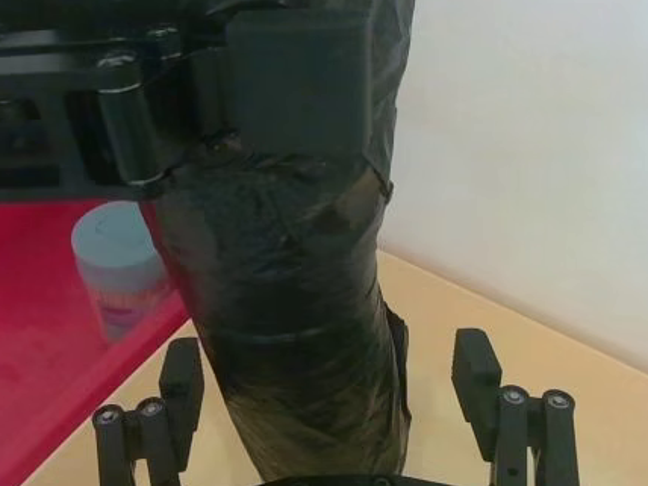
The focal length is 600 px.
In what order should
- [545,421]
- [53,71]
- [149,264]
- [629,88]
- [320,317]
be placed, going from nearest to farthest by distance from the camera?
1. [53,71]
2. [320,317]
3. [545,421]
4. [629,88]
5. [149,264]

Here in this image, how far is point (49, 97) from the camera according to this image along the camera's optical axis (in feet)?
0.226

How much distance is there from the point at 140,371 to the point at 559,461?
0.587ft

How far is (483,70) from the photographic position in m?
0.242

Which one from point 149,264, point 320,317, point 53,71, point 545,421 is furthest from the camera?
point 149,264

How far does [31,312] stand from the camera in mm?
361

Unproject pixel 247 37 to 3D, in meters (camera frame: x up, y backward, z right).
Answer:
(0.025, -0.072, -0.009)

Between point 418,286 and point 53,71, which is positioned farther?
point 418,286

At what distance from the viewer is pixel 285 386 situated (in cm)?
13.2

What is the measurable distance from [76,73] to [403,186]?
9.77 inches

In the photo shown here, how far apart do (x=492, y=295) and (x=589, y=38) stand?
14.2 cm

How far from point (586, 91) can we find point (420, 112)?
0.073 metres

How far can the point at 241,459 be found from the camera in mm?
313

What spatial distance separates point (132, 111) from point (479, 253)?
0.255m

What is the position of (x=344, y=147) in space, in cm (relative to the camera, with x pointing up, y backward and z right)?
(1.3, -8.0, 0.3)

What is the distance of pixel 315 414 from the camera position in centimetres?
13.9

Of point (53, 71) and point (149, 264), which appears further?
point (149, 264)

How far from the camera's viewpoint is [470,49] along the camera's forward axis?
24.1cm

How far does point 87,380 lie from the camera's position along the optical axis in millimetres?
257

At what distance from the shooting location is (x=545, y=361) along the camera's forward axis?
0.964ft

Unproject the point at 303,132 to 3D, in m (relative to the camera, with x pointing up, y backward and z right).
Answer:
(0.015, -0.080, -0.003)

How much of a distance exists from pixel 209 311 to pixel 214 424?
0.223 meters

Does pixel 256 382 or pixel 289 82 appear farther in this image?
pixel 256 382
